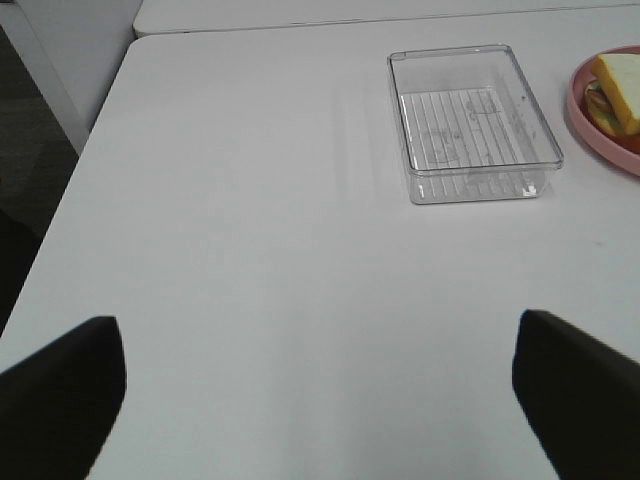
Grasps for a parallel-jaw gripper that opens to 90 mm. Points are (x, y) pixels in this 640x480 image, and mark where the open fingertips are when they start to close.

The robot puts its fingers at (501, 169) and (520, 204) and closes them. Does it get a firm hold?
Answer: Yes

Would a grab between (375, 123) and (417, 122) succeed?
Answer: Yes

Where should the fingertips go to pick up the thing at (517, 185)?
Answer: [[380, 142], [420, 136]]

